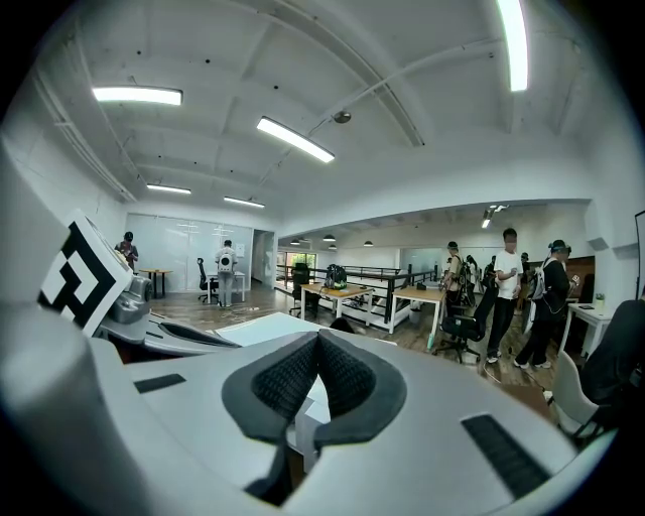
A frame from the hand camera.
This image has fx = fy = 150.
* **line length the surface at <352, 201> to the surface at <298, 134>:** 1.9 metres.
* **line length the surface at <340, 352> to the surface at <321, 150>:** 2.4 metres.
* **line length the surface at <204, 298> to the surface at <425, 142>:** 6.0 metres.
* **the surface at <298, 134> depth estimate:** 1.6 metres.
* **the surface at <352, 201> distance to camera:** 3.2 metres.
* **the surface at <204, 298> vs the surface at <340, 352> nearer camera:** The surface at <340, 352>.
* **the surface at <321, 150> z distance from camera:** 1.9 metres.
